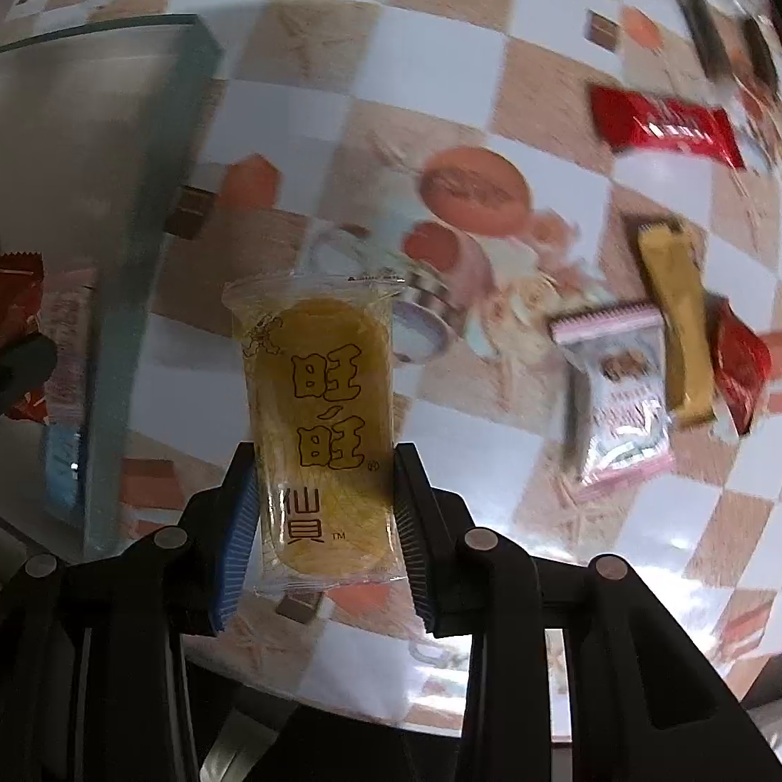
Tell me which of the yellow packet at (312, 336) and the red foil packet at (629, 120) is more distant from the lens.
The red foil packet.
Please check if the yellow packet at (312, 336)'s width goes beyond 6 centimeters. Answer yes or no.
No.
